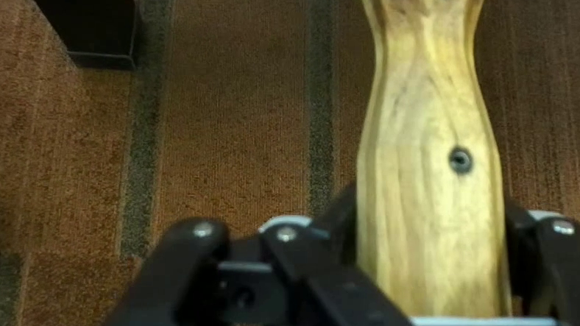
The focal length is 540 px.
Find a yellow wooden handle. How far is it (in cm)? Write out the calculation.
Position in the image: (423, 191)
Edges: (363, 127), (488, 118)
Size in the image = √((488 − 363)² + (127 − 118)²) = 125 px
True size ≈ 3.2 cm
Distance = focal length × true size ÷ size in the image = 540 × 3.2 ÷ 125 = 13.8 cm
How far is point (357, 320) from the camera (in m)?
0.09
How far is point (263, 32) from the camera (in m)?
1.07
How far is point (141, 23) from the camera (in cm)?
103.3
